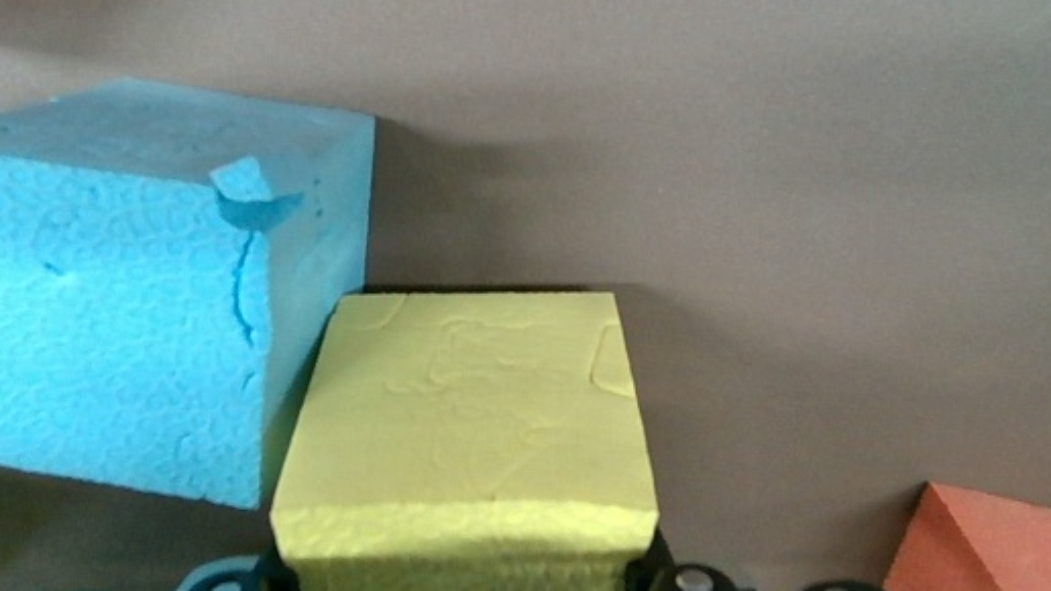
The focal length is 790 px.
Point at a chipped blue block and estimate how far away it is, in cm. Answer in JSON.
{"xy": [137, 247], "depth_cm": 12.3}
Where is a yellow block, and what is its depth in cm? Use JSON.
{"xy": [463, 512], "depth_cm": 11.7}
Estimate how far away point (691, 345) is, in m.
0.187
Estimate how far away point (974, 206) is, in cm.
17.1
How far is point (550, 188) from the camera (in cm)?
17.8
